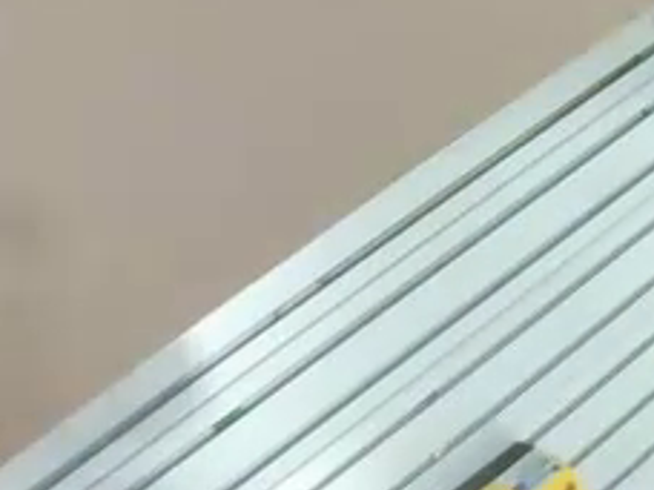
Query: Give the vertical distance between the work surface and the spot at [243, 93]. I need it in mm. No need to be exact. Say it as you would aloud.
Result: Zero millimetres
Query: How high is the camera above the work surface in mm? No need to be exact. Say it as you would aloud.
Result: Three hundred ninety-one millimetres
